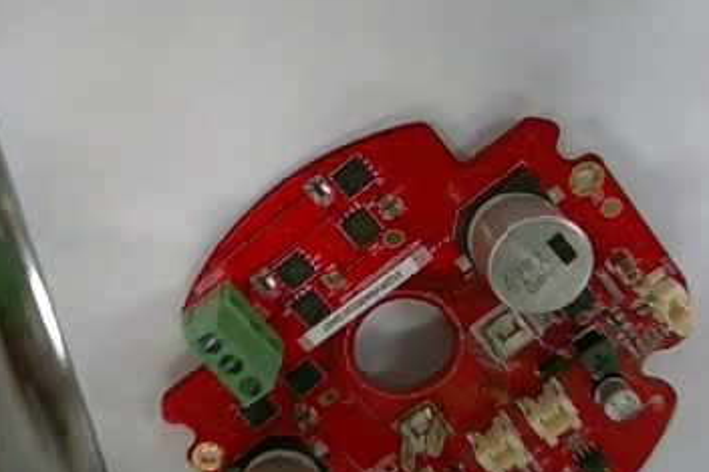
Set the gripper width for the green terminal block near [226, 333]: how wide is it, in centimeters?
Roughly 2cm.
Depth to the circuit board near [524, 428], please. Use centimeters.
Roughly 15cm.
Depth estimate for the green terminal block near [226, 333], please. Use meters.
Roughly 0.13m.
